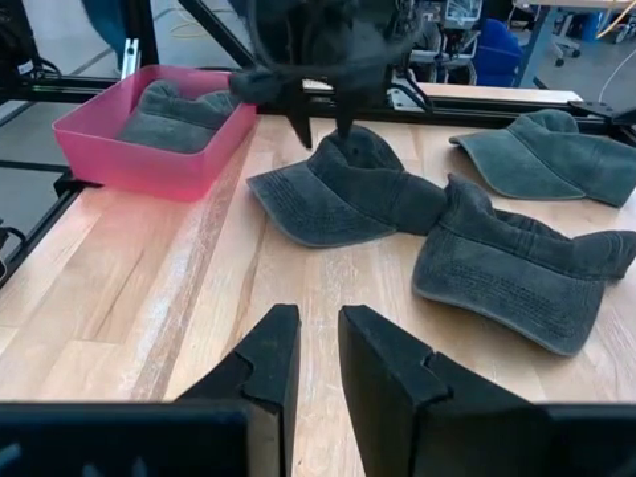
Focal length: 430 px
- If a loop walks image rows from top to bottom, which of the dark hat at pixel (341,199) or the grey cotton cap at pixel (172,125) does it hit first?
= the grey cotton cap
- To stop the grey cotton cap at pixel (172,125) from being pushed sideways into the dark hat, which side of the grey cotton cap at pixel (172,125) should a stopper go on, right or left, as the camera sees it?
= right
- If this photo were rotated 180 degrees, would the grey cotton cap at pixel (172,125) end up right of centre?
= yes
